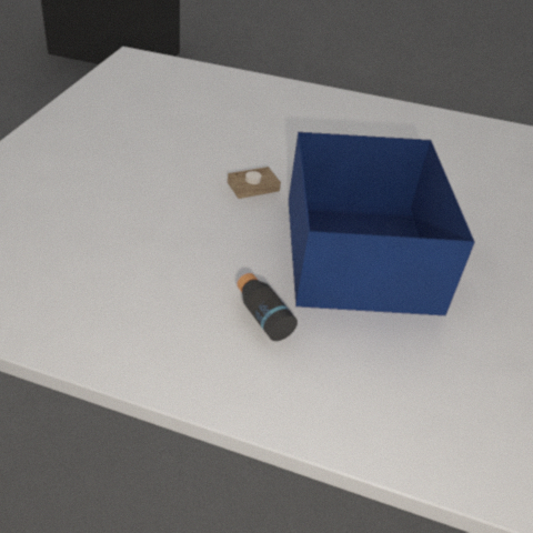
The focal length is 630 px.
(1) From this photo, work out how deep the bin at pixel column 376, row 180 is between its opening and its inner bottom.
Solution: 13.4 centimeters
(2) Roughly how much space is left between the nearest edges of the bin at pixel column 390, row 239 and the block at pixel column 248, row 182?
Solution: 3.1 centimeters
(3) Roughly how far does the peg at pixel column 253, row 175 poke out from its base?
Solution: 1.0 centimeters
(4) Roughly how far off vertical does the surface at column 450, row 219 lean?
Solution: 0 degrees
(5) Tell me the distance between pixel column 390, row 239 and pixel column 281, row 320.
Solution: 17.6 centimeters
